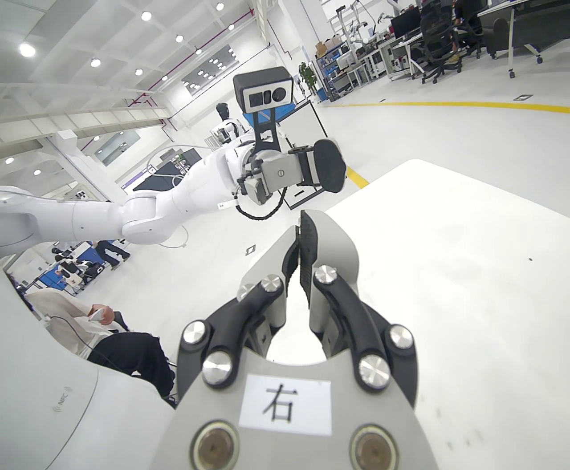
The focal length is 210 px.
pixel (450, 78) camera distance = 2.98 meters
pixel (173, 23) observed depth = 4.15 meters
distance between pixel (488, 390) and pixel (450, 78) = 4.23 meters
camera range to pixel (149, 54) = 4.58 meters
pixel (189, 71) z-depth = 5.68 meters
